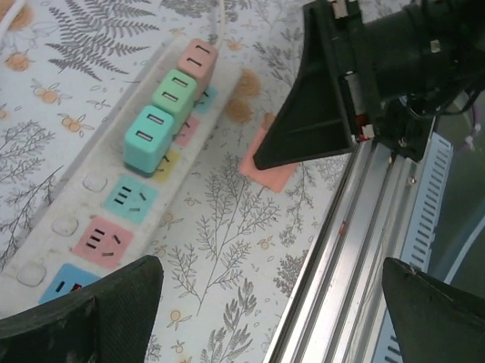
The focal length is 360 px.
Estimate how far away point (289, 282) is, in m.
0.35
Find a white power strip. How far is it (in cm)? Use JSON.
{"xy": [102, 220], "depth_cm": 28.2}
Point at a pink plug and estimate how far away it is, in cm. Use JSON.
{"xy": [197, 61], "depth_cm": 30.4}
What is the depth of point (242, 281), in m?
0.34
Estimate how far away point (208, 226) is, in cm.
34.2
